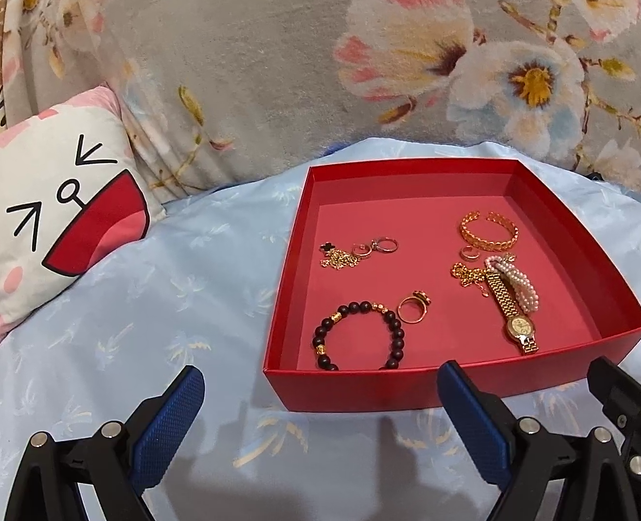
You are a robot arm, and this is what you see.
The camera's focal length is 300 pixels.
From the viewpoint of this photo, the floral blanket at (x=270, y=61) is 12.7 inches away.
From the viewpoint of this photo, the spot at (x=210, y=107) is 14.7 inches away.
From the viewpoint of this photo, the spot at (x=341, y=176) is 12.4 inches away.
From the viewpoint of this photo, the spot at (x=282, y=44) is 12.1 inches away.
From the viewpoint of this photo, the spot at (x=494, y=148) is 12.6 inches away.
